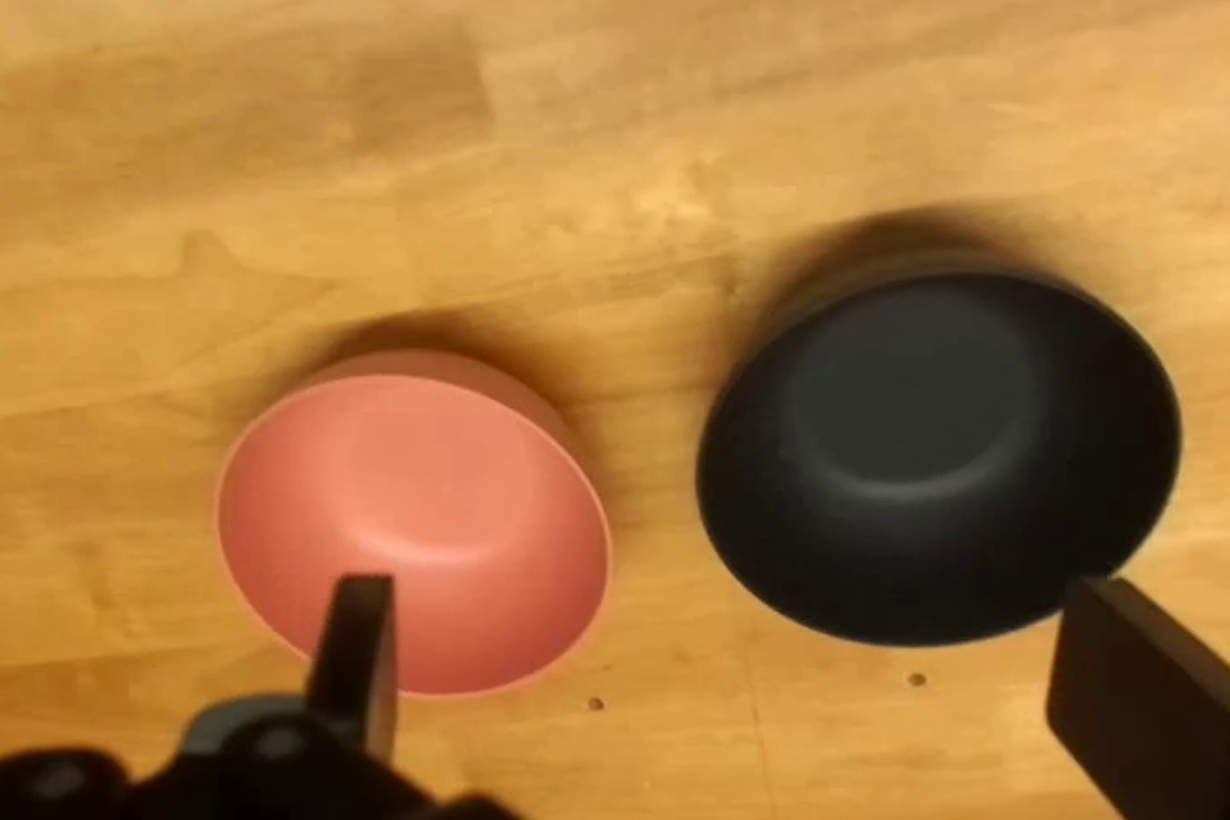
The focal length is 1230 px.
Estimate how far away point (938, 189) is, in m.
0.464
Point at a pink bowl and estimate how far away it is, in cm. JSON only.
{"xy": [424, 493], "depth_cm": 57.6}
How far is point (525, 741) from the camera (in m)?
0.673
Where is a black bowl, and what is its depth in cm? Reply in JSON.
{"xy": [935, 451], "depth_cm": 52.3}
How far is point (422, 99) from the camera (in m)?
0.474
